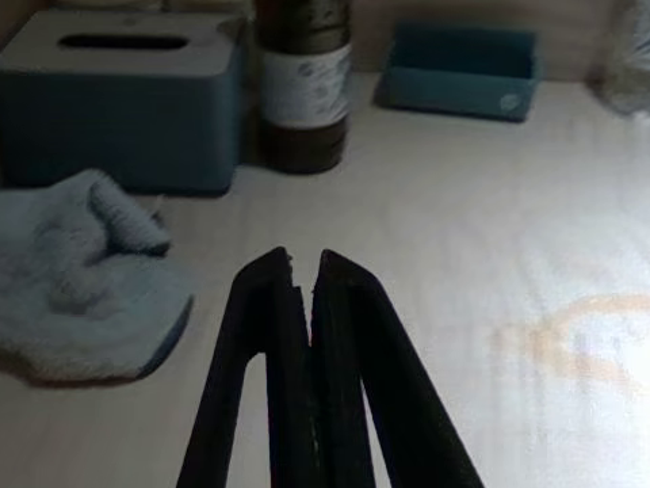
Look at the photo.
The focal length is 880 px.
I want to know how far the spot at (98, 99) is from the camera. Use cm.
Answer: 55.6 cm.
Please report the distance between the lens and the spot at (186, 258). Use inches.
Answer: 21.5 in.
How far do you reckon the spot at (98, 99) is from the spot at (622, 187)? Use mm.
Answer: 358 mm.
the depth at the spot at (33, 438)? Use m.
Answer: 0.419 m.
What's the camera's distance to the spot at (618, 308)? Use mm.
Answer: 527 mm.
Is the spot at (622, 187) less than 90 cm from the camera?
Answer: Yes.
